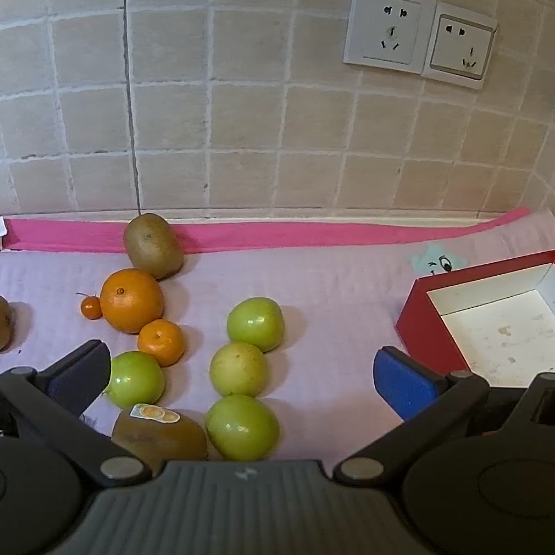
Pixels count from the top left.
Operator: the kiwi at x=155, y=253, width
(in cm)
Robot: ~5.3 centimeters
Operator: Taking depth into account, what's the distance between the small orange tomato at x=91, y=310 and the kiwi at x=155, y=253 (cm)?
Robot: ~8.6 centimeters
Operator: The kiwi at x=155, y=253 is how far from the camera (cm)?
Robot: ~40.0 centimeters
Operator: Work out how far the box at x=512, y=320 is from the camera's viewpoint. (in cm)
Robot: ~39.3 centimeters
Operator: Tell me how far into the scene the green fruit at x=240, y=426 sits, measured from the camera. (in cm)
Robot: ~28.4 centimeters
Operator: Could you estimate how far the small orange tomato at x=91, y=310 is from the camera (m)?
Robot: ~0.369 meters
